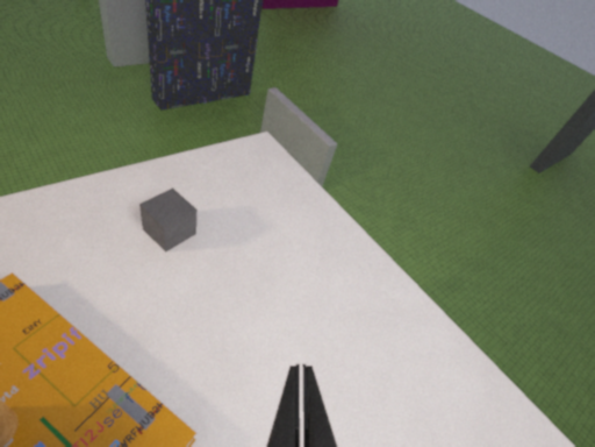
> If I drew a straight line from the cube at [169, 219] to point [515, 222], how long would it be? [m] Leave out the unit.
1.762
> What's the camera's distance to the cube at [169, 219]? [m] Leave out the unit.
0.396
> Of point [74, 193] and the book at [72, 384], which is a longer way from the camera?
point [74, 193]
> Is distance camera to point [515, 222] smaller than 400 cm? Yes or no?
yes
